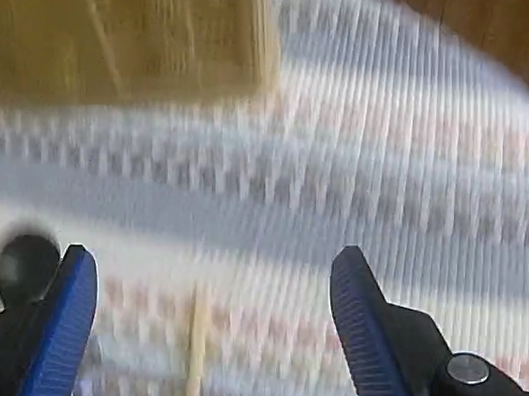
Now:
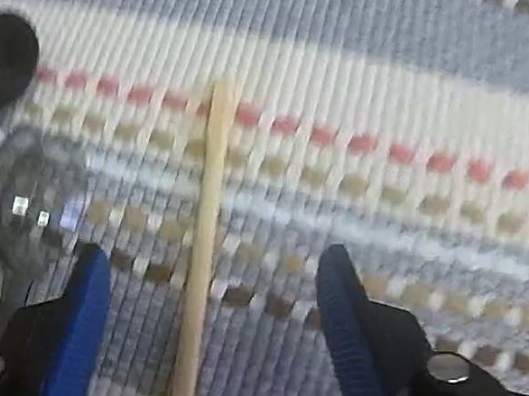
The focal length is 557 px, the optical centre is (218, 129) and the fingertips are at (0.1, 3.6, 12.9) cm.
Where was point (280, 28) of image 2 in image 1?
[245, 246]
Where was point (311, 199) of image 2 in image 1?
[268, 378]
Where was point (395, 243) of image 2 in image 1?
out of view
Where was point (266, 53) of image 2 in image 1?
[235, 265]
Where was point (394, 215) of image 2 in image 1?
[329, 386]
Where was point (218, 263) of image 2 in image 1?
out of view
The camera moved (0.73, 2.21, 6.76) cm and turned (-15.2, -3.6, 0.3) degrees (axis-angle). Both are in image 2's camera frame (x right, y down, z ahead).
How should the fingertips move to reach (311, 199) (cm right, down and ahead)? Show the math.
Match in image 1: (268, 378)
Lens distortion: too large to triangulate
Estimated depth: about 17.2 cm
Right of the camera = (x - centre x) * depth / focal length = (311 - 218) * 17.2 / 557 = 2.9 cm
Down from the camera = (y - centre y) * depth / focal length = (199 - 129) * 17.2 / 557 = 2.2 cm
Offset = (right, down, depth) - fingertips = (2.9, 2.2, 17.2) - (0.1, 3.6, 12.9) = (2.8, -1.4, 4.3) cm
Would closing now pinch that exact spot? no
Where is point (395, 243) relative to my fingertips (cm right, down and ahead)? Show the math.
Match in image 1: out of view, so can't triangulate
Estimated depth: about 16.3 cm
Right of the camera: about 5.5 cm
Down from the camera: about 3.5 cm
Offset = (right, down, depth) - fingertips = (5.5, 3.5, 16.3) - (0.1, 3.6, 12.9) = (5.4, -0.1, 3.4) cm
Would closing now pinch that exact spot? no
